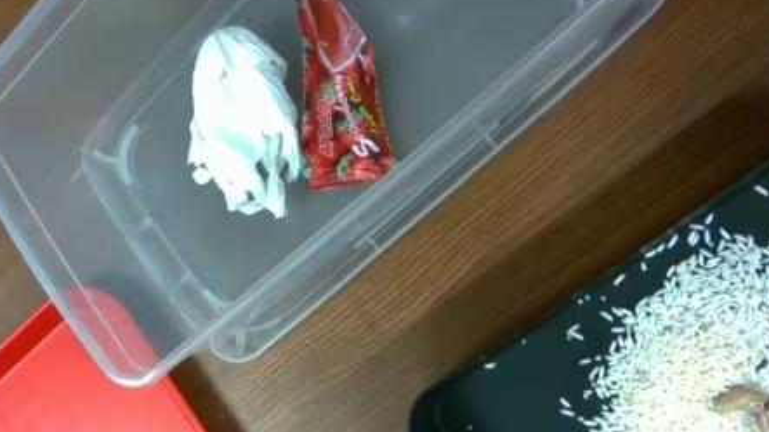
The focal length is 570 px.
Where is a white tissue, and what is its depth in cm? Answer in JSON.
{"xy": [243, 110], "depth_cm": 31.8}
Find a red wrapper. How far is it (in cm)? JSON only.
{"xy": [348, 148], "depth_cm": 31.2}
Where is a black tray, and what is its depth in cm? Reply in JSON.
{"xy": [490, 429], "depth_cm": 30.6}
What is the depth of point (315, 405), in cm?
33.8
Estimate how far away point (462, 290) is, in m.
0.313
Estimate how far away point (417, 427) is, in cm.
31.6
